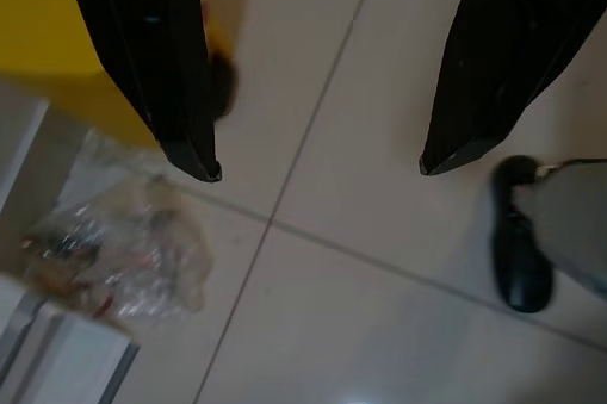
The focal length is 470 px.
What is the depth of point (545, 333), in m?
0.560
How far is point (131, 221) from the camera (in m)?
0.630
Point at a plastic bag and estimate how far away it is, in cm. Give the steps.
Position in the image: (127, 254)
Edge pixels: (55, 293), (198, 228)
Size in pixels = √((198 - 55)² + (293 - 228)²) = 157 px
Actual size ≈ 21.7 cm
Distance from the camera = focal length · actual size / size in pixels = 470 · 21.7 / 157 = 65.0 cm
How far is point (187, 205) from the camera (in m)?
0.679
